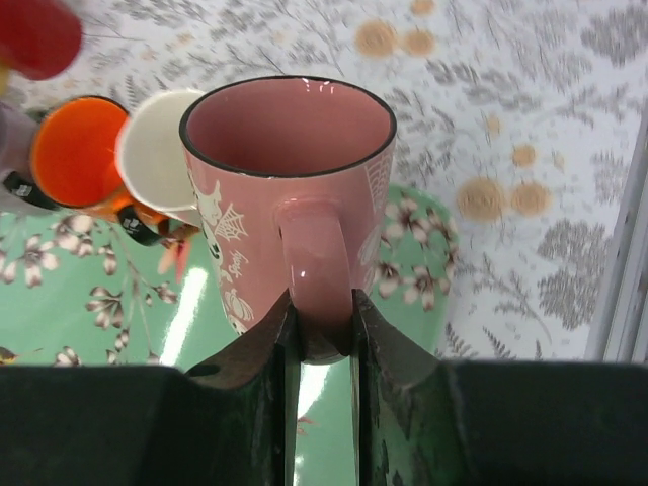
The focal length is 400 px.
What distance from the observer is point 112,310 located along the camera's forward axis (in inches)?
14.02

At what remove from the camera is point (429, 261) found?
33.3 centimetres

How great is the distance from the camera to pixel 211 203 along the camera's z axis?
0.14 meters

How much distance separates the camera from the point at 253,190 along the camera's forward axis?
131mm

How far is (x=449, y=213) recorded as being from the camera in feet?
1.11

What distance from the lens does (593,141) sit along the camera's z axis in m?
0.34

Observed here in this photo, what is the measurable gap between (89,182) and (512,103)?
0.38 m

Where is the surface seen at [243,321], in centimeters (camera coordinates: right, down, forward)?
(-4.0, 3.5, 18.5)

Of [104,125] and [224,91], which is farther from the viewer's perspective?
[104,125]

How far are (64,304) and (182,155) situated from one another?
193 mm

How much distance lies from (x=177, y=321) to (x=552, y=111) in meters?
0.38

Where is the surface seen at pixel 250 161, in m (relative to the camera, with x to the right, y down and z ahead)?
(-0.038, -0.042, 0.194)

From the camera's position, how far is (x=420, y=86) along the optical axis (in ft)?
1.19

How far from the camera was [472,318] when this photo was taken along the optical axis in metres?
0.33

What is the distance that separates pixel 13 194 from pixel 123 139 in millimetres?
137

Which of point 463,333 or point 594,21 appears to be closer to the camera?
point 463,333

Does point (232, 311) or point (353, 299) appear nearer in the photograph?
point (353, 299)
